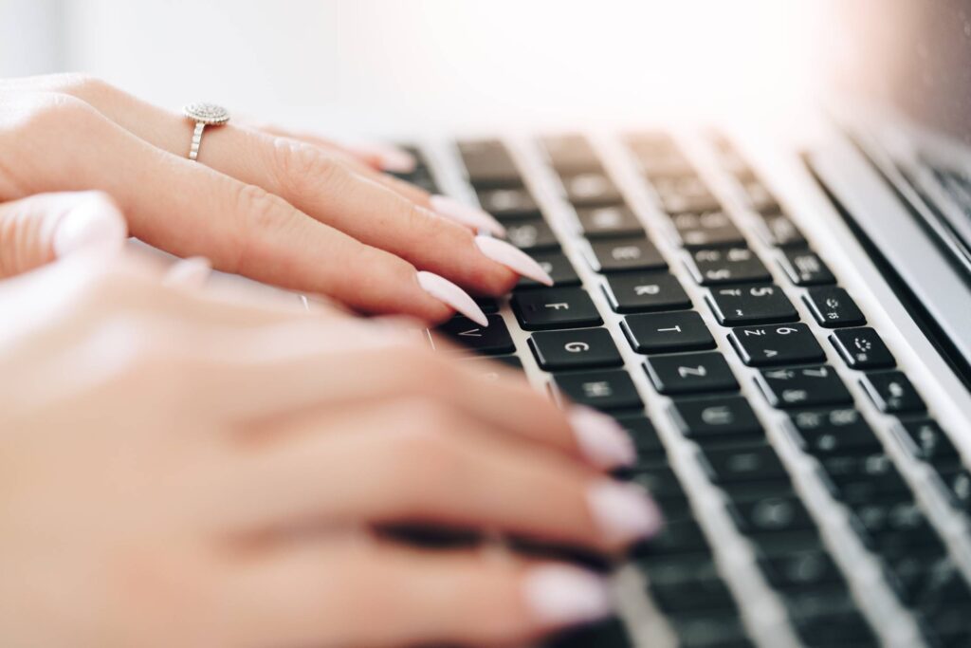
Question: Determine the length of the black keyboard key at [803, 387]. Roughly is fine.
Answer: 14 mm

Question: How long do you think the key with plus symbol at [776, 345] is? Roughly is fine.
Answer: 16 mm

